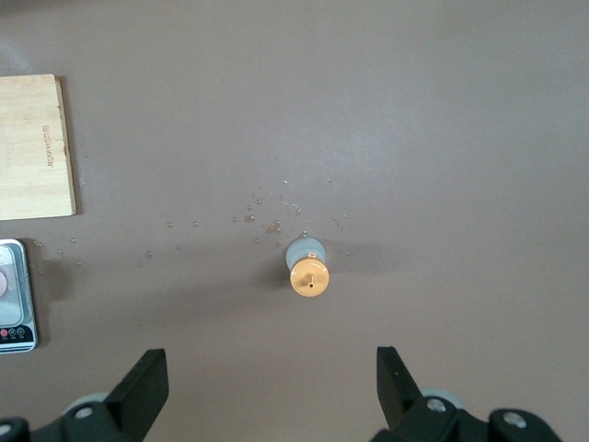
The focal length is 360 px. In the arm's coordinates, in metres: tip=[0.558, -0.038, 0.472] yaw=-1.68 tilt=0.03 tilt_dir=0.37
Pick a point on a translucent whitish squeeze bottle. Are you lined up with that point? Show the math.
Translucent whitish squeeze bottle: at (306, 252)
Spot straight below the gripper: (292, 232)
Gap right in the picture: about 0.022 m
Gap up in the picture: about -0.018 m
Picture right, in the arm's axes = (cos(yaw), sin(yaw)) = (cos(-1.68), sin(-1.68)) = (-0.109, -0.994)
Picture up, in the arm's axes = (-sin(yaw), cos(yaw)) = (0.994, -0.109)
Move = gap right * picture right + gap up * picture up = 0.022 * (-0.109, -0.994) + (-0.018) * (0.994, -0.109) = (-0.020, -0.020) m
Target = tip + move = (0.558, -0.038) + (-0.020, -0.020) = (0.538, -0.058) m
Length of the move = sqrt((-0.020)^2 + (-0.020)^2) = 0.028 m
Lined up (within 0.02 m)? 0.028 >= 0.02, so no
